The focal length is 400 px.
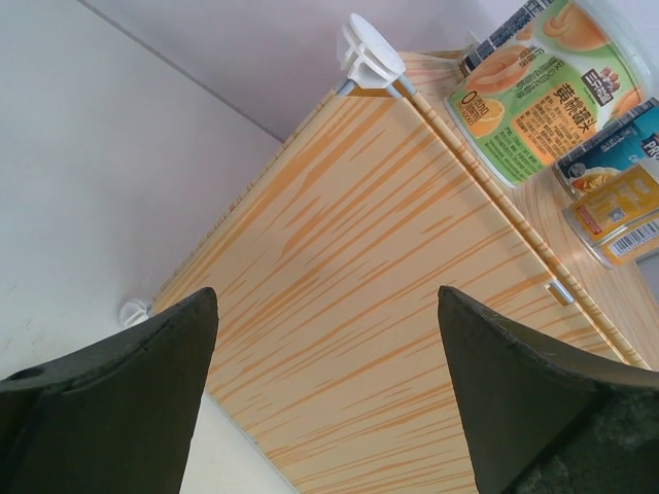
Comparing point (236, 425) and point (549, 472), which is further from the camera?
point (236, 425)

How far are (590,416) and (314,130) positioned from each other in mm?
185

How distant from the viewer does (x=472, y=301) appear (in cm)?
12.5

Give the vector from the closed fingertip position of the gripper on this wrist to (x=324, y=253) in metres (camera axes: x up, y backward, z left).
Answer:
(0.015, -0.099, 0.003)

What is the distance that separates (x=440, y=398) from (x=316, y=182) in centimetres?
15.9

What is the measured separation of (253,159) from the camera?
0.609m

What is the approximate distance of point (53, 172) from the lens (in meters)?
0.386

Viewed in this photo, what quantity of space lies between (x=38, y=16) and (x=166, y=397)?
1.893ft

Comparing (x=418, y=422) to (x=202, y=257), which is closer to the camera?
(x=418, y=422)

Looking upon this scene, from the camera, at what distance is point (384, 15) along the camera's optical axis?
21.91 inches

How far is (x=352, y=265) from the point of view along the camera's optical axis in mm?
243

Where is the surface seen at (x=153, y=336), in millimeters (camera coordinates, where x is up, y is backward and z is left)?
(-22, -97, 44)

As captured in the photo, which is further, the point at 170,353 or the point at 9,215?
the point at 9,215

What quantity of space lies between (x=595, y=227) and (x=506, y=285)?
169 millimetres

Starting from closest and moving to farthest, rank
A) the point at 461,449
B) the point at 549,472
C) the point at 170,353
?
1. the point at 549,472
2. the point at 170,353
3. the point at 461,449

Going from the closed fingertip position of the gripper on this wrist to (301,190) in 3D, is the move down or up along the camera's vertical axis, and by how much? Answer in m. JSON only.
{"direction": "up", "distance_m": 0.052}

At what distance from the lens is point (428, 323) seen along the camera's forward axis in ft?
0.782

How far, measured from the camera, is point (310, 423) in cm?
32.5

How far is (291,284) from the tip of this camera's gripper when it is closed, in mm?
123

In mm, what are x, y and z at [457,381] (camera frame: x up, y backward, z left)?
(-42, -127, -40)

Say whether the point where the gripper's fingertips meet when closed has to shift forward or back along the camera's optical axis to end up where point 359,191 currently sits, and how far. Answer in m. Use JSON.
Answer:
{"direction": "forward", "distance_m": 0.072}

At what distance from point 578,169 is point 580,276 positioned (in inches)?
10.66

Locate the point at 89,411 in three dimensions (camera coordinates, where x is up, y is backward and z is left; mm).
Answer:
(-29, -71, 43)

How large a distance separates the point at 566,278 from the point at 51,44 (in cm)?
58.0

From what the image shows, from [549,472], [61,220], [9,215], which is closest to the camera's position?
[549,472]

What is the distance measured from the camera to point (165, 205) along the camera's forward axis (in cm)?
45.5

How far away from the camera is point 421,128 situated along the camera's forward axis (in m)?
0.192
